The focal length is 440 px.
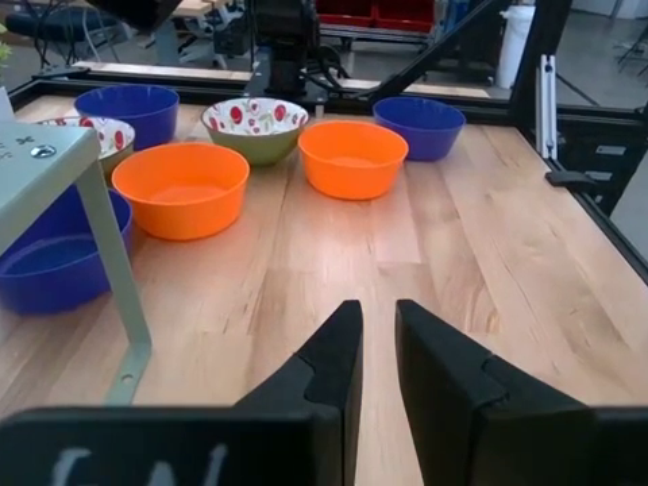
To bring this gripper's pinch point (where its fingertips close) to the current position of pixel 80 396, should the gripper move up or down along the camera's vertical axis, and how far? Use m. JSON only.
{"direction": "down", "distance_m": 0.072}

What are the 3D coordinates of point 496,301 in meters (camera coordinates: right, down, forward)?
(0.141, 0.048, 0.352)

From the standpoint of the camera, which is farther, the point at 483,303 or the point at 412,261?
the point at 412,261

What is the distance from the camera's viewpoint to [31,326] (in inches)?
12.13

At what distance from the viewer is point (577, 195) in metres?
0.51

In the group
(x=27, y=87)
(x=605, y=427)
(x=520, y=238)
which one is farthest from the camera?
(x=27, y=87)

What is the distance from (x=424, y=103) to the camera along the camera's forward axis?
1.981ft

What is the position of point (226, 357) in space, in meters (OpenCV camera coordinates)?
(-0.066, 0.077, 0.296)

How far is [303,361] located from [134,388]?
0.24m

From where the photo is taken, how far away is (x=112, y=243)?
0.816 ft

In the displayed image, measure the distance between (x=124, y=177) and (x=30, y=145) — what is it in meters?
0.23

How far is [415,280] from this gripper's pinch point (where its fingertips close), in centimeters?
26.8

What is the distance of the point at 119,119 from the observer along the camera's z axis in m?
0.51

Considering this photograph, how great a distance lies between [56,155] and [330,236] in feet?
0.84

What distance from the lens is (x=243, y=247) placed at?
39.2 cm

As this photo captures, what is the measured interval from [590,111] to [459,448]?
79.8cm

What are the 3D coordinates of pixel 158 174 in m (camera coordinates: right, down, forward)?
(-0.159, -0.066, 0.428)

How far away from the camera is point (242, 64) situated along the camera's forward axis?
2.10 m

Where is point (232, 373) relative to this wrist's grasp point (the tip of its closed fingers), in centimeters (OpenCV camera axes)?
(-7.3, 6.4, 17.6)

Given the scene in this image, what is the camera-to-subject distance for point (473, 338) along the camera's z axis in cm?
32.0

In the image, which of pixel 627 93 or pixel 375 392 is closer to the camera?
pixel 375 392

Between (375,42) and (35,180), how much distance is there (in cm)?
442.5

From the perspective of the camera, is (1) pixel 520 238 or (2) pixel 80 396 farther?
(1) pixel 520 238

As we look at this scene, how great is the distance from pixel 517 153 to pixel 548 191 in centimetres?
10.5

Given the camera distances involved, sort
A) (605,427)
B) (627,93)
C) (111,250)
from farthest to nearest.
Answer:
(627,93) > (111,250) > (605,427)

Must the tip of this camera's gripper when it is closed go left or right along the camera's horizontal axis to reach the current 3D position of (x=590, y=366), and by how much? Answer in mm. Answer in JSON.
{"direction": "right", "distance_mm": 176}

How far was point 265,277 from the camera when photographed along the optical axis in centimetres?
36.3
